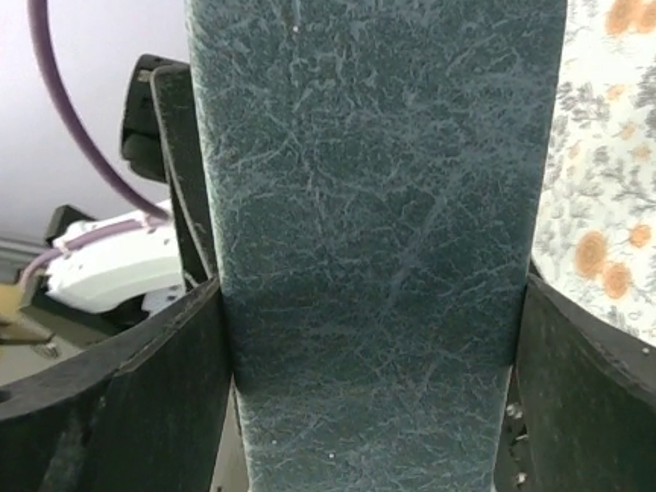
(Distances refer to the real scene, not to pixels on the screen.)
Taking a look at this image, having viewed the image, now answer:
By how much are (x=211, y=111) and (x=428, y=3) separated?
0.136 ft

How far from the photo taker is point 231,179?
11.2 cm

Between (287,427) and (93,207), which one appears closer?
(287,427)

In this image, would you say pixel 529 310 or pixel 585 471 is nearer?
pixel 585 471

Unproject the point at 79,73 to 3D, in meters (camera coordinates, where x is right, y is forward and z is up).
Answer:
(-0.297, 0.727, 0.208)

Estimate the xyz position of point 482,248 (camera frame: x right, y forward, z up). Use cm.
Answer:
(3.1, 11.9, 0.0)

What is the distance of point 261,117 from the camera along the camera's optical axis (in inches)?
4.14

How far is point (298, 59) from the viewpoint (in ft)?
0.326

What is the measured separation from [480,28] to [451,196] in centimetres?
3.2

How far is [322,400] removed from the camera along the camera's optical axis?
143 millimetres

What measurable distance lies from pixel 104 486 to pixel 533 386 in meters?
0.079

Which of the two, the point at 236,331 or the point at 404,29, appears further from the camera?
the point at 236,331

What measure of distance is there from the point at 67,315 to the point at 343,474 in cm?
38.5

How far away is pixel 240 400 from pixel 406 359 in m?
0.040

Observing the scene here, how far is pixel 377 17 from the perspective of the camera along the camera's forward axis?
95 mm

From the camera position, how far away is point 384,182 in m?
0.112

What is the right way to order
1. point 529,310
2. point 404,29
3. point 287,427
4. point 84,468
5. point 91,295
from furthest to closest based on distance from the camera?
point 91,295 → point 287,427 → point 529,310 → point 404,29 → point 84,468

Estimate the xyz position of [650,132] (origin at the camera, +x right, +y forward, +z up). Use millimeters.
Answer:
(249, 434, 87)

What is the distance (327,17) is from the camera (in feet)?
0.313

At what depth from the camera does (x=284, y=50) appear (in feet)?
0.323

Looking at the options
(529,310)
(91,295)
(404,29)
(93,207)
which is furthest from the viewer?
(93,207)

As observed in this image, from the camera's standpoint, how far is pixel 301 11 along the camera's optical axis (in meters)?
0.095

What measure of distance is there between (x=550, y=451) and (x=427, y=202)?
0.051 meters
